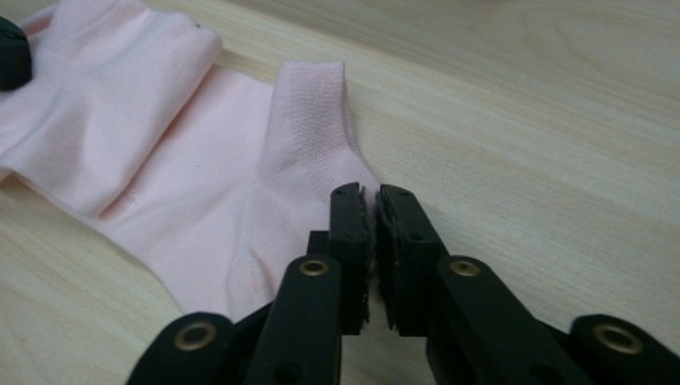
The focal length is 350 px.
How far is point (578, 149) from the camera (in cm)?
11.9
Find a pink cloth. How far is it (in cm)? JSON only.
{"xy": [194, 158], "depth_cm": 11.6}
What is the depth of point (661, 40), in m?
0.133
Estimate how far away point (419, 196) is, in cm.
11.8
